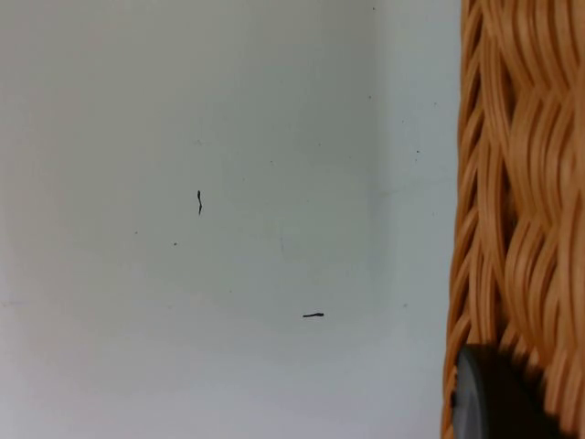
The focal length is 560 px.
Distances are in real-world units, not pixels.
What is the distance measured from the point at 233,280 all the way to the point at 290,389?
80 millimetres

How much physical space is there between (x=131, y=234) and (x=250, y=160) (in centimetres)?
8.0

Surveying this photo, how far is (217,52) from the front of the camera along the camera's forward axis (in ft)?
1.04

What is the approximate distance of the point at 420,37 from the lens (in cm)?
36.6

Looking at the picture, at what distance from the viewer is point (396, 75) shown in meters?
0.36

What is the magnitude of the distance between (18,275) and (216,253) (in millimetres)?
102

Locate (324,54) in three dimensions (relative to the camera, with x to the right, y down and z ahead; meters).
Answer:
(0.017, -0.106, 0.342)

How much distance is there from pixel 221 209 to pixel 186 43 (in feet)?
0.31

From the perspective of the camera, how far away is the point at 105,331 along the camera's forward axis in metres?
0.31

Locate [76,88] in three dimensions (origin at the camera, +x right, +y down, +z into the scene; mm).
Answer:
(-113, -73, 290)

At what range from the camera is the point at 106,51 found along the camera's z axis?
294mm

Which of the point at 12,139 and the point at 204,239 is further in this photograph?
the point at 204,239

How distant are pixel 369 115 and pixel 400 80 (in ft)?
0.11

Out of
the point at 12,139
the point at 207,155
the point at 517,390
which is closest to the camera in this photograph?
the point at 517,390

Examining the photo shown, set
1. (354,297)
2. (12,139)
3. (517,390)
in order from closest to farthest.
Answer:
(517,390), (12,139), (354,297)

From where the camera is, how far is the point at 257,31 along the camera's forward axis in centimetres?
32.4

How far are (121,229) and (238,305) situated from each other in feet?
0.27

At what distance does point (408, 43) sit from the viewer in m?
0.36

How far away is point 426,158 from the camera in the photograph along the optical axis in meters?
0.38

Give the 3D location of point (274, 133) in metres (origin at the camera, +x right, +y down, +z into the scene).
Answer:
(-0.013, -0.057, 0.333)

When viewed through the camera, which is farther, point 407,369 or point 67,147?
point 407,369

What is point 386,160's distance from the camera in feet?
1.20

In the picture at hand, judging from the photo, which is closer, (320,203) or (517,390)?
(517,390)
